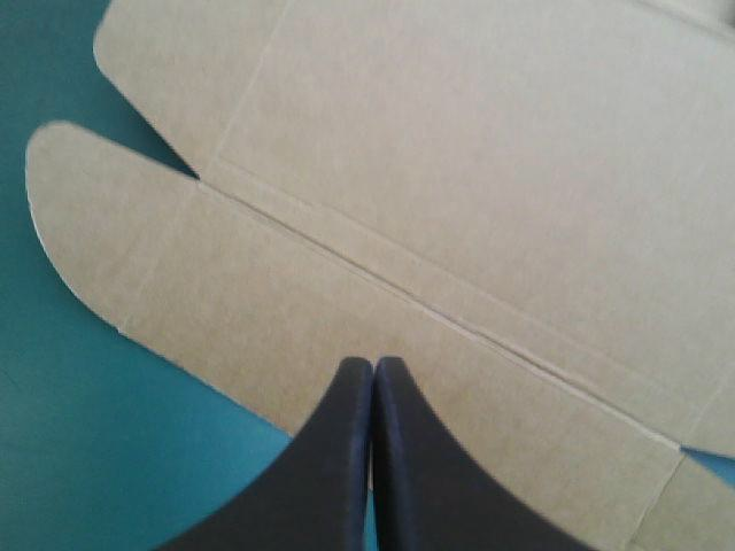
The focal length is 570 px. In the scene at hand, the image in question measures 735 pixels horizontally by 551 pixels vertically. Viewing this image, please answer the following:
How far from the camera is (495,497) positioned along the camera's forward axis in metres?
0.07

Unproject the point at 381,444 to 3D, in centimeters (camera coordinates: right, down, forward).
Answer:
(0.3, 3.2, 9.3)

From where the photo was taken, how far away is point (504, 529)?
0.06 meters

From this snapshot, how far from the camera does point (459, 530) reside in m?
0.06

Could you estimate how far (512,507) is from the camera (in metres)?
0.07

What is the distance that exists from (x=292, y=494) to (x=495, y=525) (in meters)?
0.02

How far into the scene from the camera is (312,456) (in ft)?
0.26

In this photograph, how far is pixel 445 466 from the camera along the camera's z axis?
0.258 feet

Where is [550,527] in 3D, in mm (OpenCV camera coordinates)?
(21, 32, 65)

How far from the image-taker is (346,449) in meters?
0.08

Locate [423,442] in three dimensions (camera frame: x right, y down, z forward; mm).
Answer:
(9, 29, 85)

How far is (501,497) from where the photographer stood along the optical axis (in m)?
0.07

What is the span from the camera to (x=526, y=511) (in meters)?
0.07
